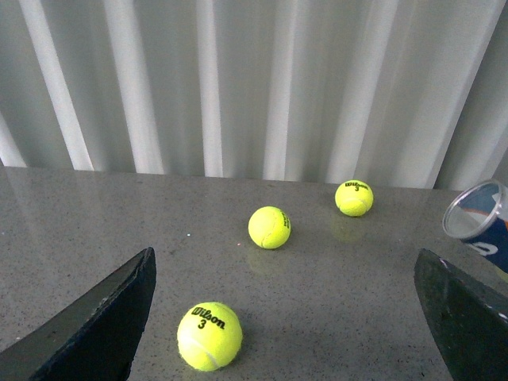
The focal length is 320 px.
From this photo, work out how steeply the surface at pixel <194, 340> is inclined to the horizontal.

45°

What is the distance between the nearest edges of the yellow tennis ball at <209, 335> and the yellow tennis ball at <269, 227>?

15.3 centimeters

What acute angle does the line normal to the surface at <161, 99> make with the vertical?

88°

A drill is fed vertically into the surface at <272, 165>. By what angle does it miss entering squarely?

85°

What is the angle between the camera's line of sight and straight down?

60°

